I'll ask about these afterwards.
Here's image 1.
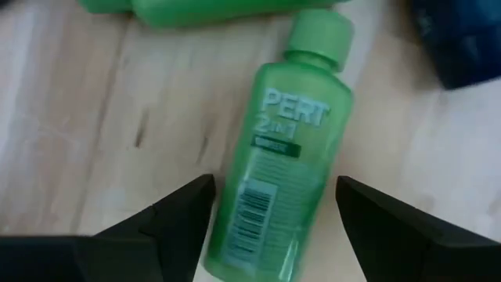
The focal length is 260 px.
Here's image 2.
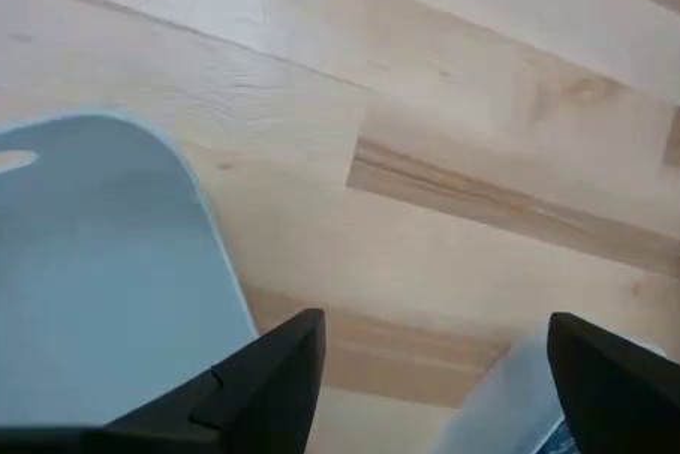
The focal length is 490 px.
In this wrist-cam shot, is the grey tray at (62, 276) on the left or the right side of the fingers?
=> Left.
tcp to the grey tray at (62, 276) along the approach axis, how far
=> 7.9 centimetres.
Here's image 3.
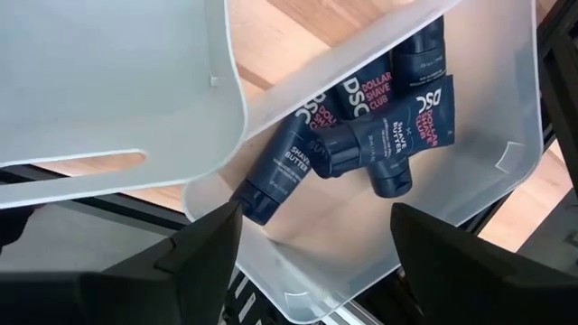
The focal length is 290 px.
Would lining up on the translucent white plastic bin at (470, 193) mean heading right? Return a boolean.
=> True
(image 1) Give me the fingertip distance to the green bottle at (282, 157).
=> 3.1 centimetres.
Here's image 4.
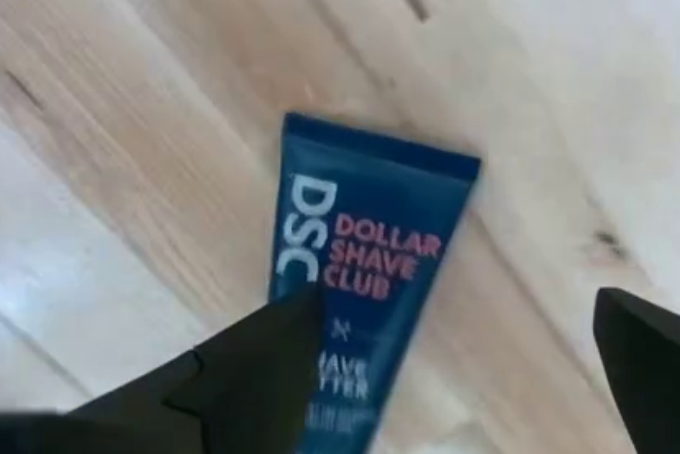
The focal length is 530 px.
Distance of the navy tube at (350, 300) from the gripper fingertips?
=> 2.9 centimetres.
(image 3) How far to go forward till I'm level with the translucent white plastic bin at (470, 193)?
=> 8.3 centimetres.
